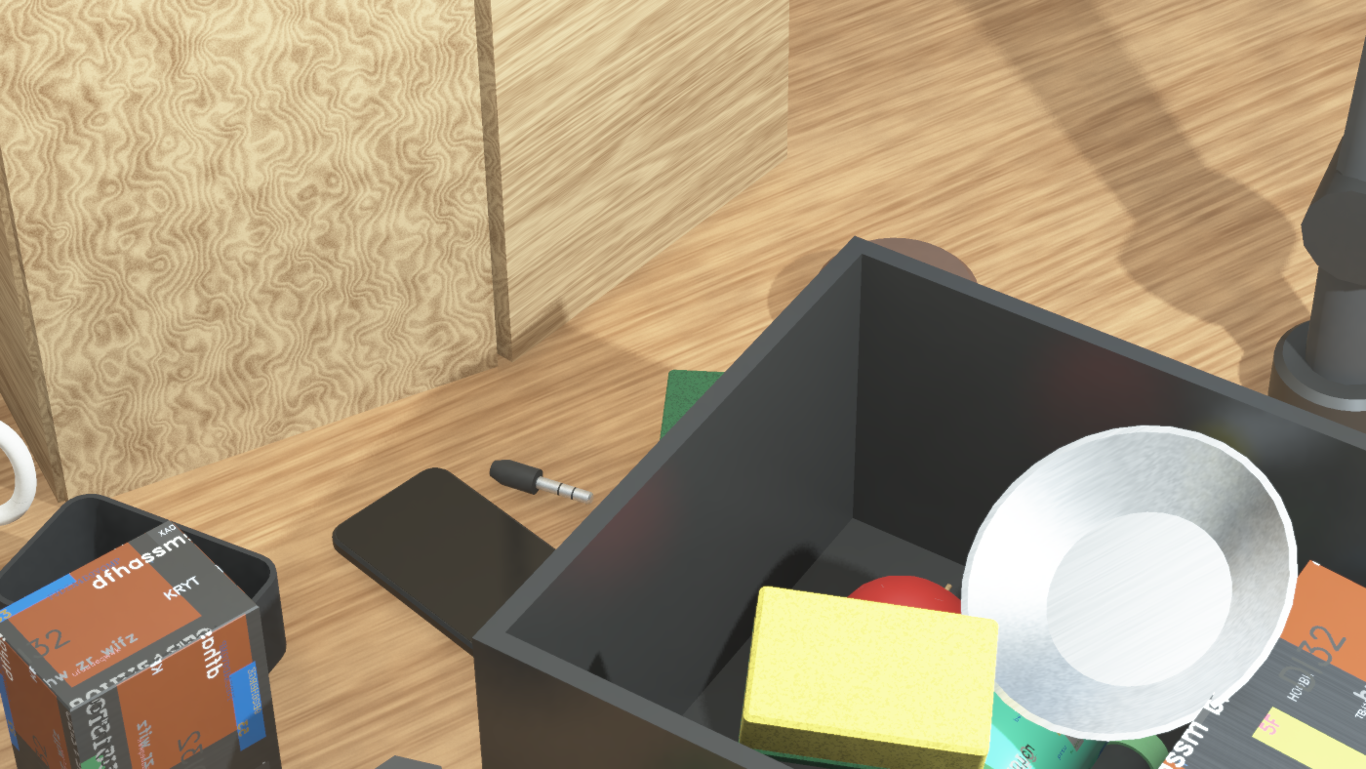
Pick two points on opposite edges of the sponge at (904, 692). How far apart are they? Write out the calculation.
True span ~ 9.8 cm
Edges: (748, 670), (991, 705)
Span in the image = sqrt((991 - 748)**2 + (705 - 670)**2) = 246 px
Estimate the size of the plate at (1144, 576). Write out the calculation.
True span ~ 13.0 cm
Edges: (998, 637), (1288, 516)
Span in the image = sqrt((1288 - 998)**2 + (637 - 516)**2) = 314 px
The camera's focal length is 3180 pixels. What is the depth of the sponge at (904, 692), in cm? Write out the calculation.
Depth = focal length * true span / span in the image = 3180 * 9.8 / 246 = 126.7 cm
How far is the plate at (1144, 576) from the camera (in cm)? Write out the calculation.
Depth = focal length * true span / span in the image = 3180 * 13.0 / 314 = 131.7 cm
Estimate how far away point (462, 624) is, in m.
1.495
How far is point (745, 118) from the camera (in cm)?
171.6
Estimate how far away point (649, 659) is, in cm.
140.1
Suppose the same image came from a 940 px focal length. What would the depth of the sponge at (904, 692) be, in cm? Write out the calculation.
Depth = focal length * true span / span in the image = 940 * 9.8 / 246 = 37.4 cm
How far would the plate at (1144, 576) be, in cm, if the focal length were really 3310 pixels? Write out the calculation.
Depth = focal length * true span / span in the image = 3310 * 13.0 / 314 = 137.0 cm
